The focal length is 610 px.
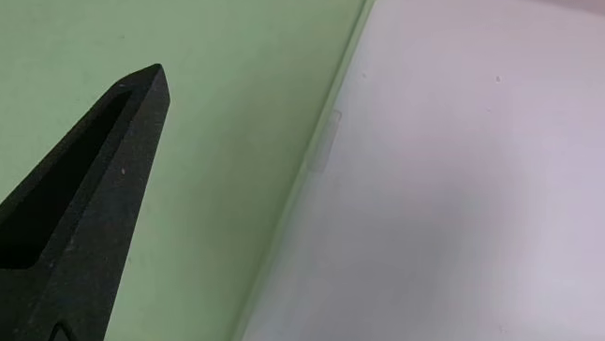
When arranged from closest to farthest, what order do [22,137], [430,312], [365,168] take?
1. [430,312]
2. [365,168]
3. [22,137]

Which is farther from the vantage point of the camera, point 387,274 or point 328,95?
point 328,95

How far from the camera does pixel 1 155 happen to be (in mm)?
294

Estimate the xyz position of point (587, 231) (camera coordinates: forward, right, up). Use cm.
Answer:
(24.7, 11.9, -2.6)

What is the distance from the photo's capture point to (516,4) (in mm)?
286

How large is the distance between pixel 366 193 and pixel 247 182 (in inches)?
2.09

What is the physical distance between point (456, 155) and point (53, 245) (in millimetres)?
212

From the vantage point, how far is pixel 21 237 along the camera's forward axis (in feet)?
0.276

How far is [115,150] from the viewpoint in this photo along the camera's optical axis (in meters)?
0.095

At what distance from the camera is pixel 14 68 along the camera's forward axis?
1.016 feet

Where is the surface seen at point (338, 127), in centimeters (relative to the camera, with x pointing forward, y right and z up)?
(27.8, 1.7, 2.0)

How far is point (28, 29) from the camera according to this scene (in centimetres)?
31.6

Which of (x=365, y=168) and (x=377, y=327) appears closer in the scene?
(x=377, y=327)

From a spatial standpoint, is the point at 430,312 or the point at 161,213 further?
the point at 161,213

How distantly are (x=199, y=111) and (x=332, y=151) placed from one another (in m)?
0.066

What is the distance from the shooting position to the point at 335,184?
27.0cm

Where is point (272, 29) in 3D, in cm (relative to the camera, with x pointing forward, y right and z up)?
(29.8, -1.5, 7.0)

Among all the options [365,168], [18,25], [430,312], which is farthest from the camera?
[18,25]

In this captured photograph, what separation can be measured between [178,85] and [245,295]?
0.346 ft

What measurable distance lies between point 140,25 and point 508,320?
0.726ft

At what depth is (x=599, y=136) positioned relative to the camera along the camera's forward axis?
0.851 ft

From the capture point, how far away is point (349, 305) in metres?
0.252

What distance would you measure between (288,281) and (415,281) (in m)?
0.052
